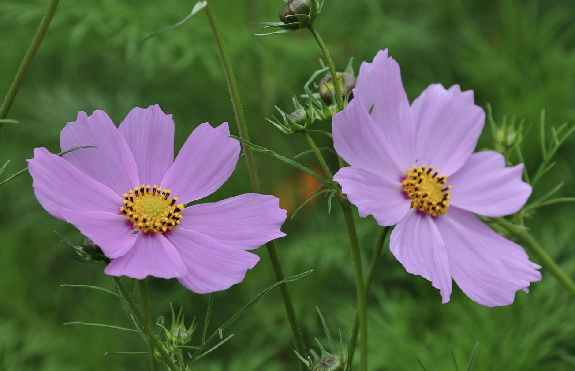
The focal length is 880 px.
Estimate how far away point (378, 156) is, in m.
0.26
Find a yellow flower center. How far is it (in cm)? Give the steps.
Position in the image: (151, 209)
Edge pixels: (124, 201), (181, 217)
Apparent size = √((181 − 124)² + (217 − 201)²) = 59 px
Physical size ≈ 1.6 cm
Distance from the camera = focal length × physical size ÷ apparent size = 880 × 1.6 ÷ 59 = 23.9 cm
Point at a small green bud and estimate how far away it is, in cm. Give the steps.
Position in the image: (85, 250)
Edge pixels: (54, 232), (105, 258)
Apparent size = √((105 − 54)² + (258 − 232)²) = 57 px
Physical size ≈ 1.4 cm
Distance from the camera = focal length × physical size ÷ apparent size = 880 × 1.4 ÷ 57 = 21.6 cm
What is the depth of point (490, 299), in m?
0.24
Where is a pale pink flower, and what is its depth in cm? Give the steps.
Position in the image: (433, 184)
Edge pixels: (360, 69), (510, 303)
Apparent size = √((510 − 360)² + (303 − 69)²) = 278 px
Physical size ≈ 8.4 cm
Distance from the camera = focal length × physical size ÷ apparent size = 880 × 8.4 ÷ 278 = 26.6 cm
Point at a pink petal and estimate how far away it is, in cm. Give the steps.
Position in the image: (388, 103)
Edge pixels: (373, 58), (410, 165)
Apparent size = √((410 − 373)² + (165 − 58)²) = 113 px
Physical size ≈ 3.4 cm
Distance from the camera = focal length × physical size ÷ apparent size = 880 × 3.4 ÷ 113 = 26.5 cm
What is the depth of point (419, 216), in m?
0.27
